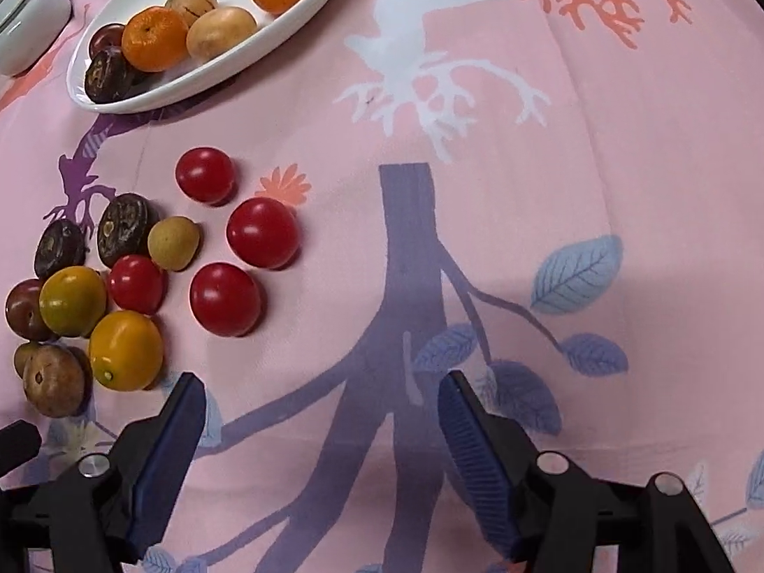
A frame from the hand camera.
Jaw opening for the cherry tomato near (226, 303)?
3.1 centimetres.
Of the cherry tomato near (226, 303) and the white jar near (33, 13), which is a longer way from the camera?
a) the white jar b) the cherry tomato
a
